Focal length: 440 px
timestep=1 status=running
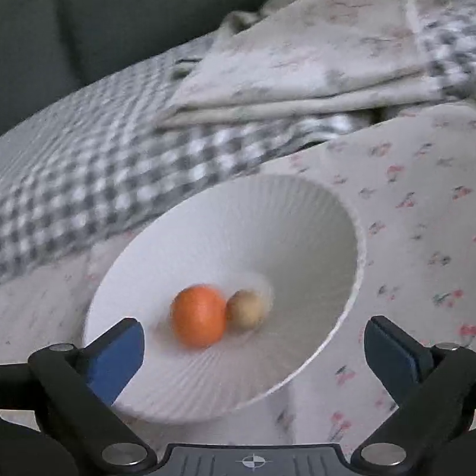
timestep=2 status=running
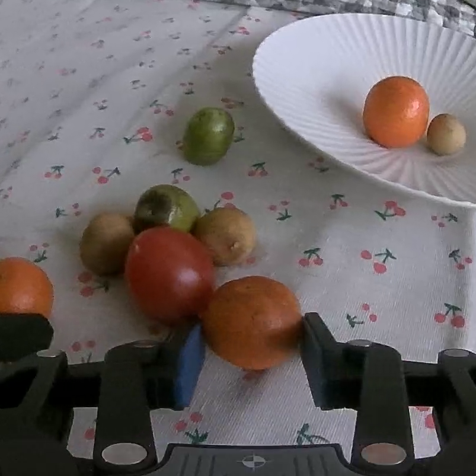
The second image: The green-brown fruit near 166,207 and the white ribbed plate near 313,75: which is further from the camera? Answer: white ribbed plate
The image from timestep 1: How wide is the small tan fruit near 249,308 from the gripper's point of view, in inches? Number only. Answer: 1.1
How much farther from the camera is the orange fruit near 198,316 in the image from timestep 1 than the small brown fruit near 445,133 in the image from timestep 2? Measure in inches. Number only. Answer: 1.8
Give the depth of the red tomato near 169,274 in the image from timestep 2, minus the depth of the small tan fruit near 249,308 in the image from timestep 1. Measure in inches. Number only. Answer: -5.2
